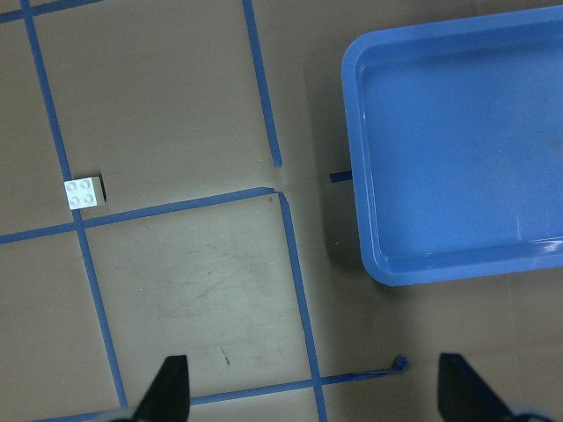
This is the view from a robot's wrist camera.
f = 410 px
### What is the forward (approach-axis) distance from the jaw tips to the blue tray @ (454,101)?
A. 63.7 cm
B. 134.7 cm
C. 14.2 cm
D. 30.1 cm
D

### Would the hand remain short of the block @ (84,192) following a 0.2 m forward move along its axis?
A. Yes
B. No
A

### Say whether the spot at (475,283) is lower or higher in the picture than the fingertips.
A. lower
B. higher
B

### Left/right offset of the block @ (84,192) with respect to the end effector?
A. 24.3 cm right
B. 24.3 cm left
B

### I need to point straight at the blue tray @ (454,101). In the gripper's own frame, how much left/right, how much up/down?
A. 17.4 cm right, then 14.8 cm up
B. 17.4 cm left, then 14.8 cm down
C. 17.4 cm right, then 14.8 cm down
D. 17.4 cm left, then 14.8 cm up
A

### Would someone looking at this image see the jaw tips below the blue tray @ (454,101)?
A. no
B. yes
B

